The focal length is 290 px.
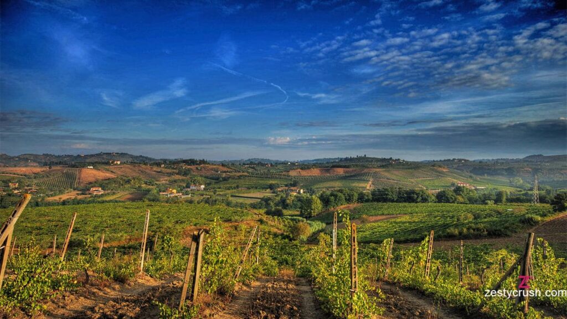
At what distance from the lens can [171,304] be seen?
7.89 m

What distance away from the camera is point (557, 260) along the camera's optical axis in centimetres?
1042

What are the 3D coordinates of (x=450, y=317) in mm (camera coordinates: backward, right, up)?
(-8422, 4771, -4518)

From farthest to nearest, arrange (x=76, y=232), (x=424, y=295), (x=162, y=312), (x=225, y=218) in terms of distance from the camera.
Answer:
(x=225, y=218), (x=76, y=232), (x=424, y=295), (x=162, y=312)

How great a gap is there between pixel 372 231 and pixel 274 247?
920 inches

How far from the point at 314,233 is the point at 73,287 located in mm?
49460

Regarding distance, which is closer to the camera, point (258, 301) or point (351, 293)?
point (351, 293)

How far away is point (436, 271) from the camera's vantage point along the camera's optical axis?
15898mm

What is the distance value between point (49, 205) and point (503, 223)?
88.5 m

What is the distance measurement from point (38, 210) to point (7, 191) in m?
13.3

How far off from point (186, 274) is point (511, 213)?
65.7m

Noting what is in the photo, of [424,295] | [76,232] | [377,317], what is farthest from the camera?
[76,232]

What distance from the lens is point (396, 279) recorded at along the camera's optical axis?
13.5 meters

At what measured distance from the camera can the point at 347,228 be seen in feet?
27.1

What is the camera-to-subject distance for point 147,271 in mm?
12508

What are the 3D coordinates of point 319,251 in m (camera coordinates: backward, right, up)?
(-14.48, 1.75, -4.50)

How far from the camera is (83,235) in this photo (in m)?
33.2

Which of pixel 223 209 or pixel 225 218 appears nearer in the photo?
pixel 225 218

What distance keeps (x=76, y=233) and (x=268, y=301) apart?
35.0m

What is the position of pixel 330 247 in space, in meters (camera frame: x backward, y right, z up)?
(-12.12, 1.93, -3.63)

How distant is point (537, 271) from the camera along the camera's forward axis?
9.63m

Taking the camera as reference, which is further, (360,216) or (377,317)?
(360,216)

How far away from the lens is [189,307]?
6.54 m
